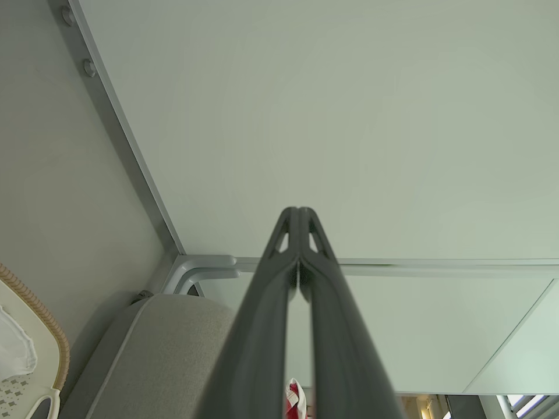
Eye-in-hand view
farther from viewpoint the point at 361,46 vs the point at 64,278: The point at 64,278
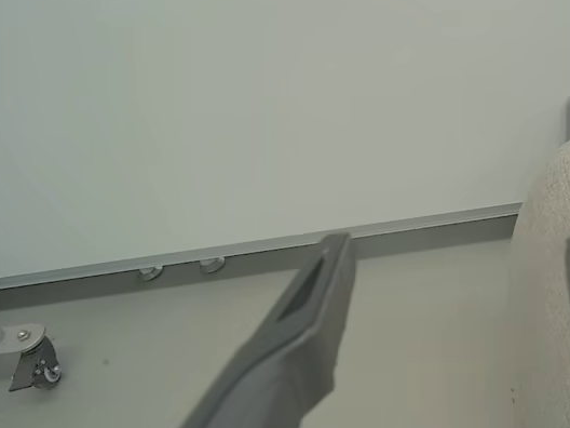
farther from viewpoint the point at 269,400 vs the point at 406,156: The point at 406,156
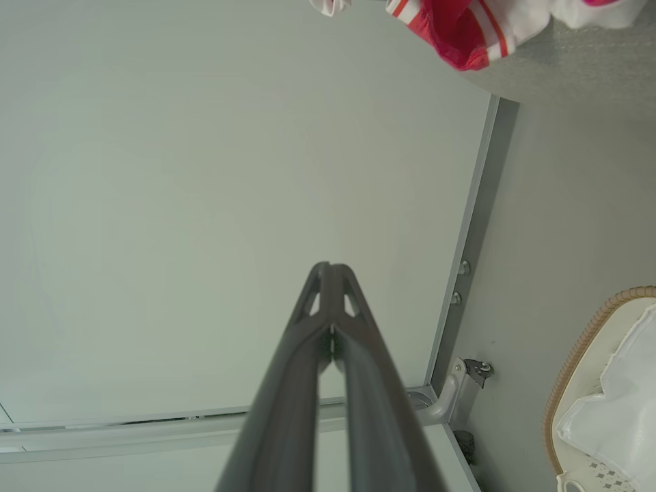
farther from viewpoint the point at 508,236 vs the point at 655,138: The point at 508,236
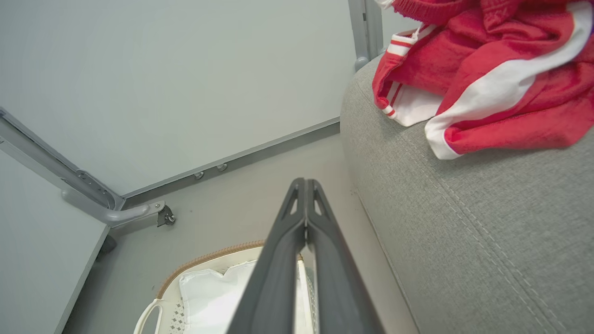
farther from viewpoint the point at 445,126 vs the point at 324,28: The point at 324,28
